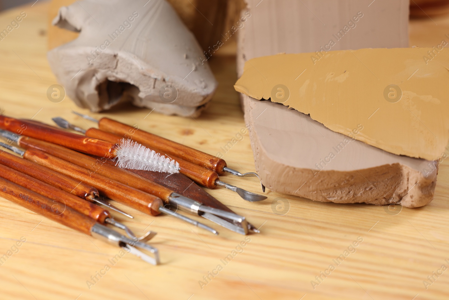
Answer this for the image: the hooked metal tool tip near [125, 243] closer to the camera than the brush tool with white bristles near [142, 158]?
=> Yes
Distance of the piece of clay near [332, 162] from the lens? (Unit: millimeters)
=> 277
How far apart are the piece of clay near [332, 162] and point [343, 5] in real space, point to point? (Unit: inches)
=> 5.5
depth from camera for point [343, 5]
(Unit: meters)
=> 0.372
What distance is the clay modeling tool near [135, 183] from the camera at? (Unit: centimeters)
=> 29.1
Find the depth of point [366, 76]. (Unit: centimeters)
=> 31.1
